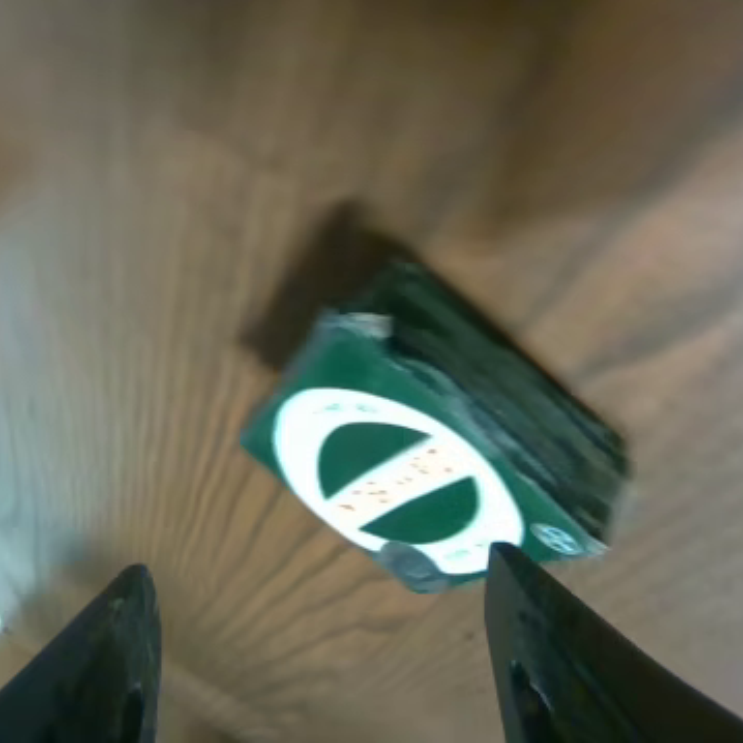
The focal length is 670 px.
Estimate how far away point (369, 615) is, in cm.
25.1
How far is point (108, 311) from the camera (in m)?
0.206
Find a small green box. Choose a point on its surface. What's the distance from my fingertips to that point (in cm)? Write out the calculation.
Where the fingertips would meet: at (298, 614), depth ≈ 9.5 cm
Small green box: at (423, 435), depth ≈ 12.6 cm
Ahead = object depth - fingertip depth = 12.6 - 9.5 = 3.1 cm
Right of the fingertips ≈ 2.3 cm
Down from the fingertips ≈ -2.2 cm
Straight-line distance = √(ahead² + right² + down²) = √(3.1² + 2.3² + (-2.2)²) = 4.4 cm
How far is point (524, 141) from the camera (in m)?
0.104
